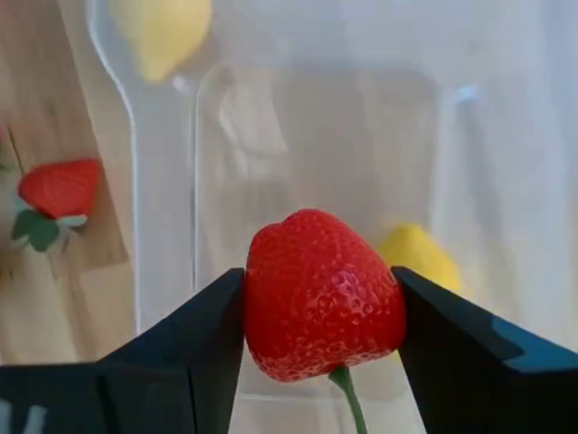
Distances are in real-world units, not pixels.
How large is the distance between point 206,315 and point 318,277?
27 mm

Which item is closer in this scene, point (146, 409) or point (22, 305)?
point (146, 409)

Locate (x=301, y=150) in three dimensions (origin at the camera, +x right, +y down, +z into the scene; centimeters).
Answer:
(0.6, -3.3, 19.2)

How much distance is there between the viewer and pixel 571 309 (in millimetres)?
204

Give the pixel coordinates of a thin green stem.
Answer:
(347,392)

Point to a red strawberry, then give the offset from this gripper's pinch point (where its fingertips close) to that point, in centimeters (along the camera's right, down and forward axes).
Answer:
[320,295], offset (-0.2, -0.1, -2.3)

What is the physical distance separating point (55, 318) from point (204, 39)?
0.550 feet

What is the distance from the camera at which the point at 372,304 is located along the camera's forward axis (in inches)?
3.44

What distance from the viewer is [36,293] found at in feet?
0.69

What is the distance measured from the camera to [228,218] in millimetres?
199

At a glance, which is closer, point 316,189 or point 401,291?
point 401,291

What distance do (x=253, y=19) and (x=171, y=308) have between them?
0.15 m

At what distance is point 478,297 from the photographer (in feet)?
0.67

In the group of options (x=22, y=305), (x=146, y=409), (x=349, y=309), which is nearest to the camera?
(x=146, y=409)

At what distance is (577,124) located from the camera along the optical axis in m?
0.19

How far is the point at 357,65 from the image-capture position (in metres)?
0.18

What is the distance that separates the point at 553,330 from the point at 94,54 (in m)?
0.27

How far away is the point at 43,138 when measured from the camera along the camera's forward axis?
195mm

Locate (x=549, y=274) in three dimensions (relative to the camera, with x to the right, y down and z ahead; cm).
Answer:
(13.4, 2.9, 20.1)
